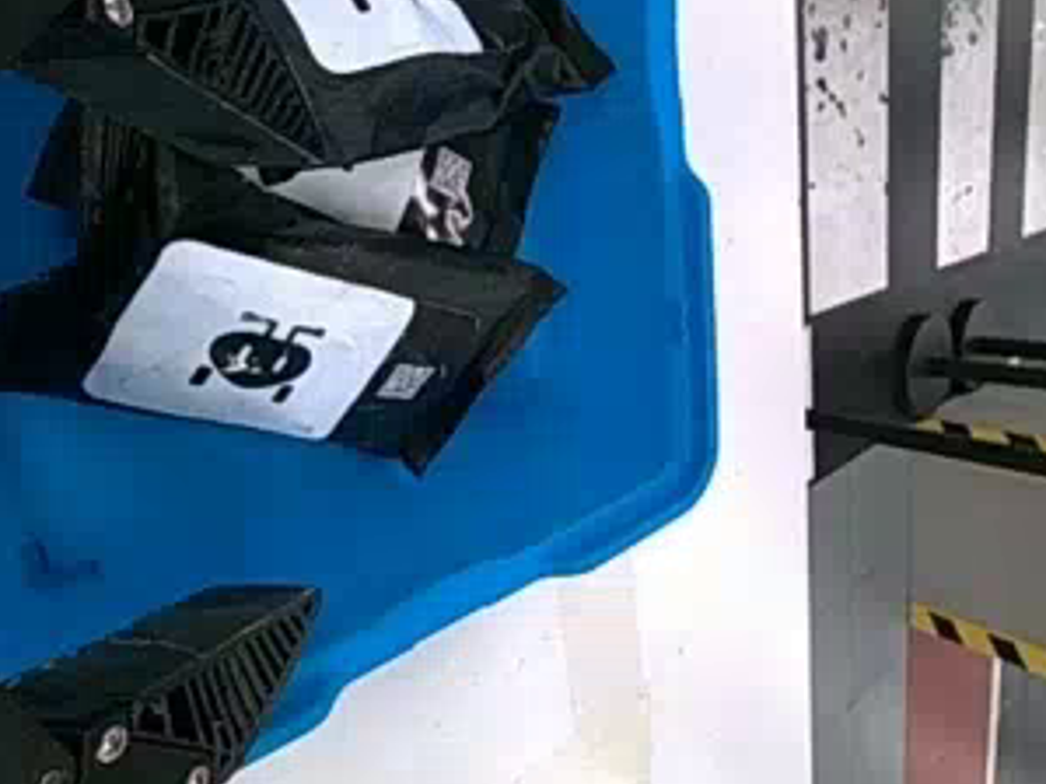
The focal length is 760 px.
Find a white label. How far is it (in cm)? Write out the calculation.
Location: (253, 344)
Endpoints: (125, 315), (368, 379)
Span in the image = sqrt((368 - 125)**2 + (379 - 315)**2) = 251 px
Actual span ~ 6.3 cm
Depth = focal length * actual span / span in the image = 760 * 6.3 / 251 = 19.1 cm
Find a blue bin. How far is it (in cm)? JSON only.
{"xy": [127, 509], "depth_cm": 21.1}
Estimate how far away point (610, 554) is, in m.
0.26
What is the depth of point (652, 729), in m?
0.41
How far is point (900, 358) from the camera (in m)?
2.25
